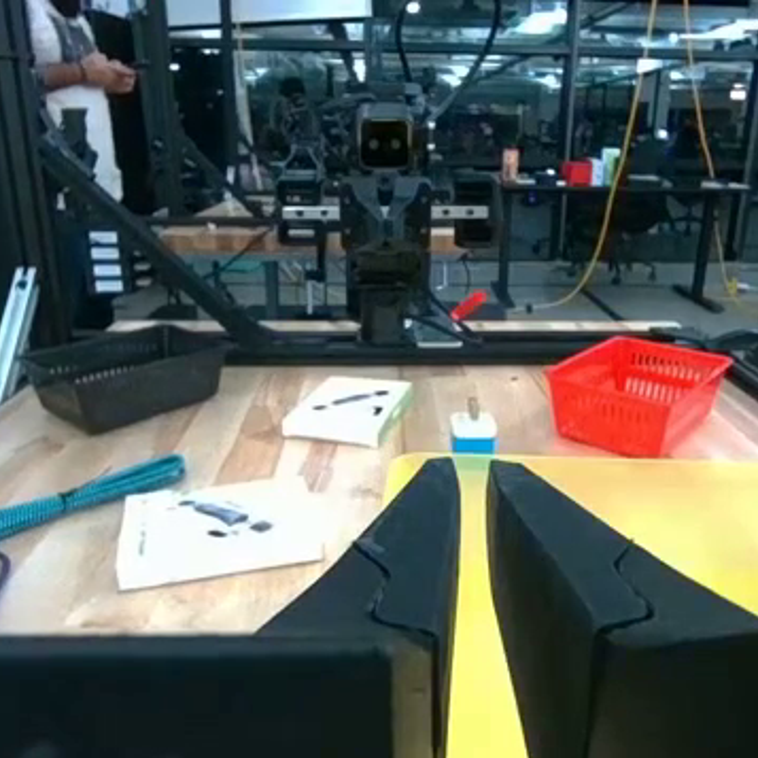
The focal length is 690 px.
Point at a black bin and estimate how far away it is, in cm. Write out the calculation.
Pixel: (117, 379)
Edge pixels: (41, 398), (223, 354)
Span in the image = √((223 − 41)² + (398 − 354)²) = 187 px
Real span ≈ 15.6 cm
Depth = focal length × real span ÷ span in the image = 690 × 15.6 ÷ 187 = 57.6 cm
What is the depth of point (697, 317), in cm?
386.8
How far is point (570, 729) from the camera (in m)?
0.070
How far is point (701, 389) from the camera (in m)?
0.559
